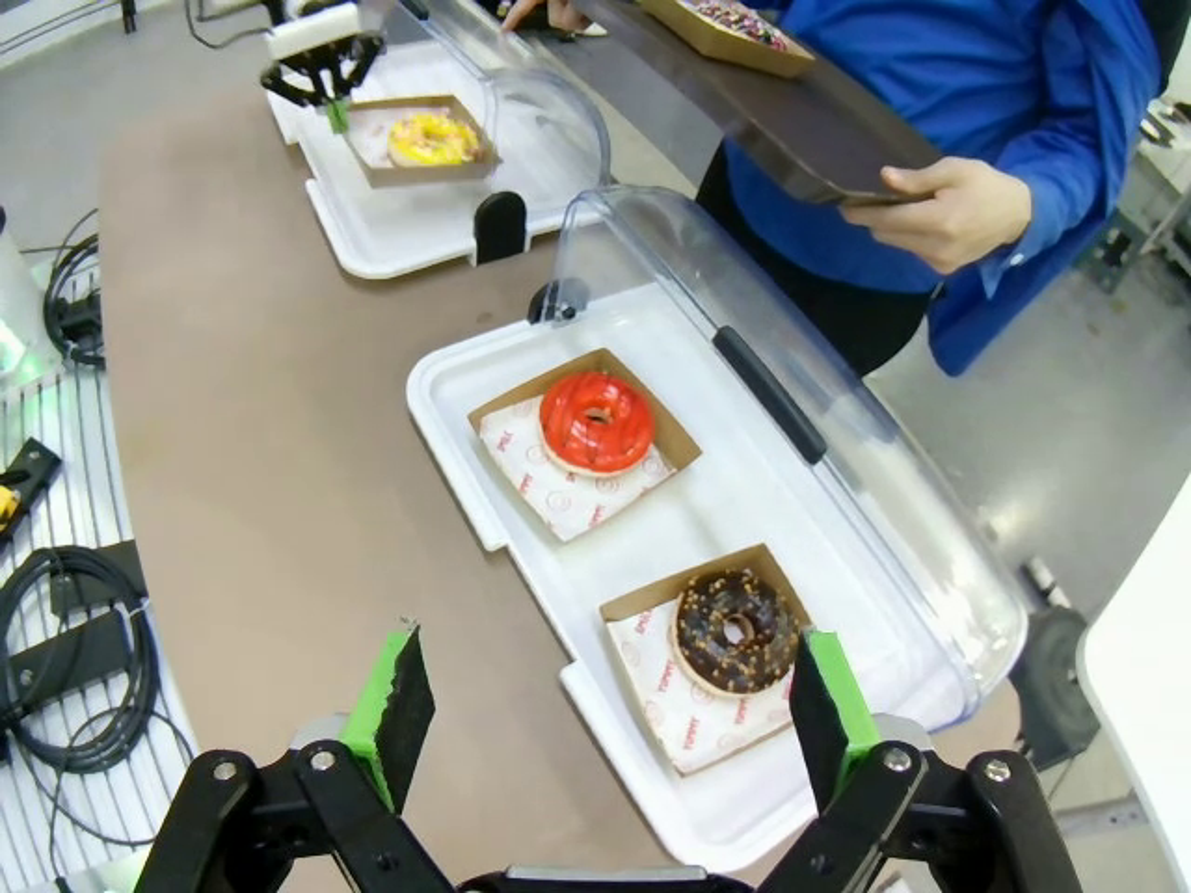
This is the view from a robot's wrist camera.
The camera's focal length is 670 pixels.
Operator: Someone sharing the camera's viewpoint is told to glance toward the brown cardboard box near <382, 175>. With 12 o'clock straight ahead, should they glance nearer 9 o'clock or 3 o'clock?
Robot: 9 o'clock
Operator: If the column index for the yellow donut near <428, 138> were accidentally copied from the chocolate donut near <734, 631>, would it be too small or too large, with columns numbered left to right?
Robot: too large
Operator: If this image were a map with north pointing down, which of the yellow donut near <428, 138> or the red donut near <598, 423> would lie further north?
Robot: the red donut
